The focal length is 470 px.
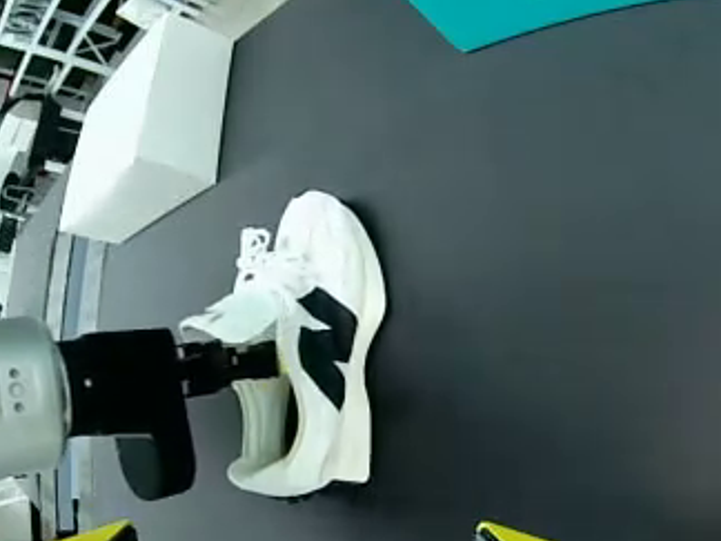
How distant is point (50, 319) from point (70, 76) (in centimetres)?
421.1

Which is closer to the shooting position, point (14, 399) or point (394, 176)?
point (14, 399)

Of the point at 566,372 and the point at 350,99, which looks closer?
the point at 566,372

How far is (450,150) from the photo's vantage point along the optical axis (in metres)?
0.424

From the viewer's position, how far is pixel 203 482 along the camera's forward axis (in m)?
0.557

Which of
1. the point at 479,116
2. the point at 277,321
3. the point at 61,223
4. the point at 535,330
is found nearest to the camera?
the point at 535,330

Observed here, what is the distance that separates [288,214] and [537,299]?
25.1 centimetres

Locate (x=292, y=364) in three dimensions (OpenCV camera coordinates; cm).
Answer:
(-5.4, 7.4, 36.4)

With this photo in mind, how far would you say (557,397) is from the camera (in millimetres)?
313

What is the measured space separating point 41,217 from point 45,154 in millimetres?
1655

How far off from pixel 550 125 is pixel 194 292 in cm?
52.4

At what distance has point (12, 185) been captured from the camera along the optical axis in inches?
111.10

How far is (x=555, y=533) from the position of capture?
282 mm

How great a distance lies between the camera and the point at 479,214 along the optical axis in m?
0.390

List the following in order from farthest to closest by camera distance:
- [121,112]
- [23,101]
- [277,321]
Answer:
[23,101], [121,112], [277,321]

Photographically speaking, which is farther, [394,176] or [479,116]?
[394,176]

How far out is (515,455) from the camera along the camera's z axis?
0.321 meters

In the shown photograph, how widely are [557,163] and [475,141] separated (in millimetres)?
83

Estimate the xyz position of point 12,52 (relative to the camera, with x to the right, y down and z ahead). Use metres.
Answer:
(-3.489, -2.567, 3.554)

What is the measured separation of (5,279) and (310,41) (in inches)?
156.52

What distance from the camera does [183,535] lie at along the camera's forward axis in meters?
0.563

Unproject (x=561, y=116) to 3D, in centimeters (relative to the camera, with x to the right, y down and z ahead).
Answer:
(17.1, -13.6, 35.8)

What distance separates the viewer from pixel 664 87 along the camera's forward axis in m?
0.302
